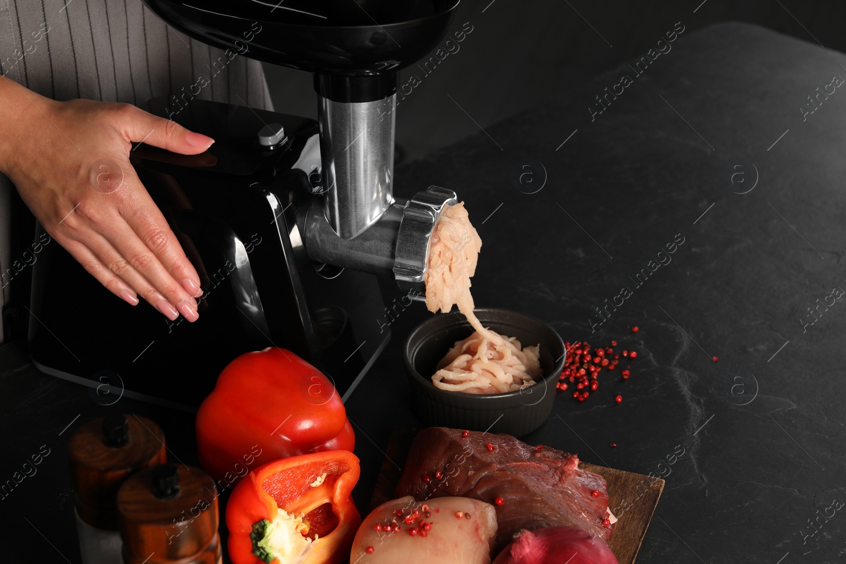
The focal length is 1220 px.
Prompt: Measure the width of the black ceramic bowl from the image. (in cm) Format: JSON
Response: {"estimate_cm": 11.0}

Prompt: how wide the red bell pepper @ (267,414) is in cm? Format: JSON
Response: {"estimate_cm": 9.9}

